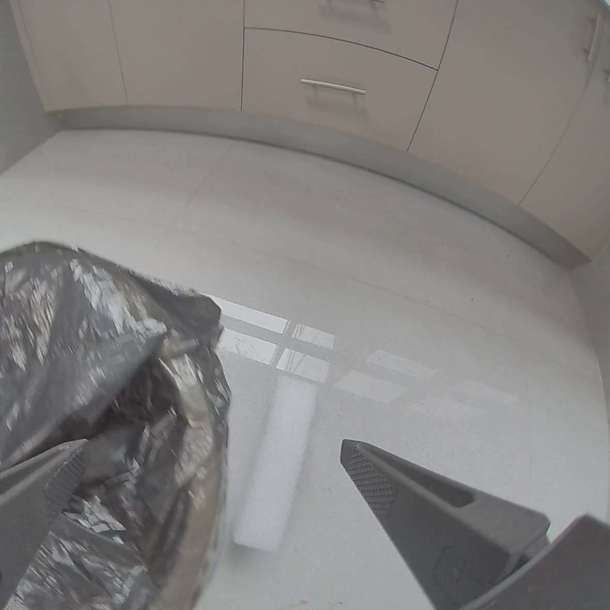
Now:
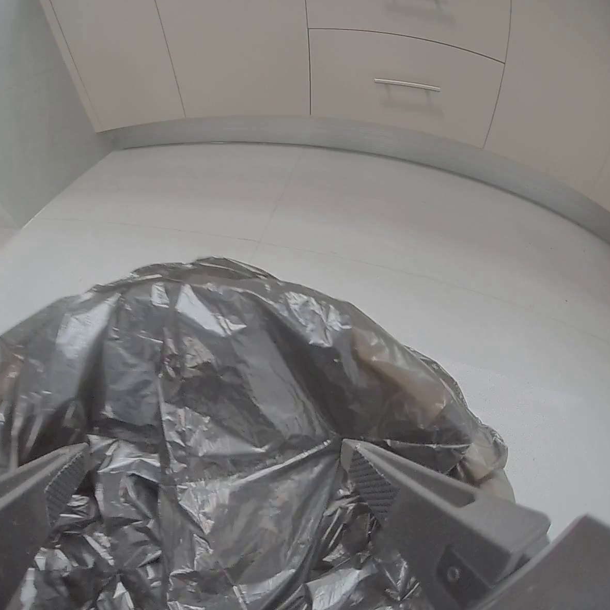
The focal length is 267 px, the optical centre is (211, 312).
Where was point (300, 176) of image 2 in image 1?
[223, 168]
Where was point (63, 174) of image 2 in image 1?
[10, 152]
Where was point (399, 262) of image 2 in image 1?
[293, 252]
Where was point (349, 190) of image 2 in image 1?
[266, 184]
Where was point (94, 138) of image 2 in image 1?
[43, 117]
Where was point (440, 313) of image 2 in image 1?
[322, 301]
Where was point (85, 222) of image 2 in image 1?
[23, 202]
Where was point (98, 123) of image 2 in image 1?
[48, 103]
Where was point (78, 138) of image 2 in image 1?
[27, 117]
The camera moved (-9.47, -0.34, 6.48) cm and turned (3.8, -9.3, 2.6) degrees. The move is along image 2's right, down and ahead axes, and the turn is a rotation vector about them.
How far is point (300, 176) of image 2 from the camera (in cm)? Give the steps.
Match in image 1: (223, 168)
Lens distortion: too large to triangulate
Depth by eye ≈ 59.4 cm
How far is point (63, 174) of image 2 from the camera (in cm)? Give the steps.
Match in image 1: (10, 152)
Lens distortion: too large to triangulate
Depth by eye ≈ 81.2 cm
